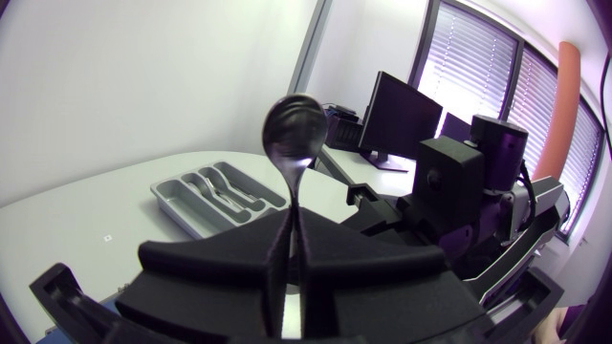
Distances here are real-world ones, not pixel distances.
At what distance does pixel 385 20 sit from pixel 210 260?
7.508 ft

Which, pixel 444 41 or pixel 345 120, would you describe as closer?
pixel 345 120

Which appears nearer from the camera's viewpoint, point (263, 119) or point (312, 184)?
point (312, 184)

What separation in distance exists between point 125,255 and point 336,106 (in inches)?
53.82

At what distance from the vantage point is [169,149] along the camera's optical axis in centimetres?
71.1

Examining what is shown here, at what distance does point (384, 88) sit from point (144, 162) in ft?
3.84

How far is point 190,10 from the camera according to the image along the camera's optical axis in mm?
523

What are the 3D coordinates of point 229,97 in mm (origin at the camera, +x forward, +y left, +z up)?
(881, 294, 251)

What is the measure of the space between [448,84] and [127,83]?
246.7cm

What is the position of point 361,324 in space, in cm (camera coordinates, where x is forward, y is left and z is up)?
(3.0, -1.2, -3.1)

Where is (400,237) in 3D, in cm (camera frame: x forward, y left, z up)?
(12.9, -7.1, -5.6)

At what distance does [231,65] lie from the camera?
0.81m

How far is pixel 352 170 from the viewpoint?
1108mm

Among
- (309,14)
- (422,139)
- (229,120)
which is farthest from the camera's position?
(422,139)

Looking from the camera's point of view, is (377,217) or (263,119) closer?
(377,217)

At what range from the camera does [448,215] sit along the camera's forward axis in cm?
10.9

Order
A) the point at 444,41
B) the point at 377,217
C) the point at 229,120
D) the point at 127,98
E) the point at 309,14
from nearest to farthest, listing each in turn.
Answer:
1. the point at 377,217
2. the point at 127,98
3. the point at 229,120
4. the point at 309,14
5. the point at 444,41

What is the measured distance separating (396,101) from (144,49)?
4.018 ft

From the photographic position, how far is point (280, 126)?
3.72 inches

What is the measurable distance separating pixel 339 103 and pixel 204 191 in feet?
5.79

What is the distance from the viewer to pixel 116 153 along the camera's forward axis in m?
0.51

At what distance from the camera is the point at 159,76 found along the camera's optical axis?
554mm

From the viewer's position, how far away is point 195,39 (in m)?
0.60
